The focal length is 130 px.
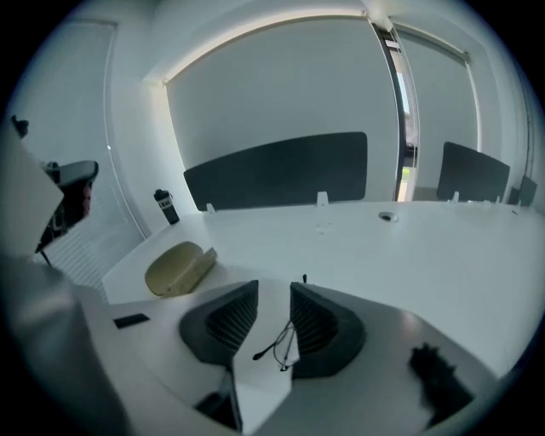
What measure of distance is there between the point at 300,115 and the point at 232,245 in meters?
0.604

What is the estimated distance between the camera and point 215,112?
540 millimetres

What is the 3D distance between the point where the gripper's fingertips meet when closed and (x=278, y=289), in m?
0.140

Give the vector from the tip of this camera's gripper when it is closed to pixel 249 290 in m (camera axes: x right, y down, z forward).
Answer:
(-0.013, 0.005, -0.015)

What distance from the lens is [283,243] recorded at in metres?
0.331

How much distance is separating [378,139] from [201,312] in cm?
76.1

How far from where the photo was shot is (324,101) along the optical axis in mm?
427

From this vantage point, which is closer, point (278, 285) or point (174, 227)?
point (278, 285)

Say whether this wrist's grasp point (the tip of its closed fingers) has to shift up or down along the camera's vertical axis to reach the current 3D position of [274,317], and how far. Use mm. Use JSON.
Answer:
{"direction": "down", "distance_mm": 107}

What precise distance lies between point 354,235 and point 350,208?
0.158m

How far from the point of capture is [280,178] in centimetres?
46.2

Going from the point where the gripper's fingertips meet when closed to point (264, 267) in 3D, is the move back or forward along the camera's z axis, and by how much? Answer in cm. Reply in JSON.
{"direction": "forward", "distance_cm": 16.6}

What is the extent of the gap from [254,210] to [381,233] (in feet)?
1.518

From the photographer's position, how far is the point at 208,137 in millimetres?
616

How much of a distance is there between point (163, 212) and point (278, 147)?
70.4cm

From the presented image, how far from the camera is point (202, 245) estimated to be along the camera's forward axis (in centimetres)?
39.4

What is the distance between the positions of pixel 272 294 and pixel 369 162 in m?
0.669

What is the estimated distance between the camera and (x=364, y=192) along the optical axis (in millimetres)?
402

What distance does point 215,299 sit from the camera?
0.221 feet

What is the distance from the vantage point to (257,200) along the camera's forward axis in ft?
1.760

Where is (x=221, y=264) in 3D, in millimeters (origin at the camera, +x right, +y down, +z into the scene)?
(-135, 120, 303)

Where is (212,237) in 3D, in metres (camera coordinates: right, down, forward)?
(-0.224, 0.072, 0.432)

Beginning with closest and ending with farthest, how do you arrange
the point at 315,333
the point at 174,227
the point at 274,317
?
the point at 315,333 → the point at 274,317 → the point at 174,227

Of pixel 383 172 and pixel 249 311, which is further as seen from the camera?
pixel 383 172

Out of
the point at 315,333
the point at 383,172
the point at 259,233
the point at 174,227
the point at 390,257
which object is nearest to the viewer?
the point at 315,333

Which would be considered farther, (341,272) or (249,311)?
(341,272)

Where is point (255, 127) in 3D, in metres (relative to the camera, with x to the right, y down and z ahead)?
(-0.092, -0.438, 0.548)
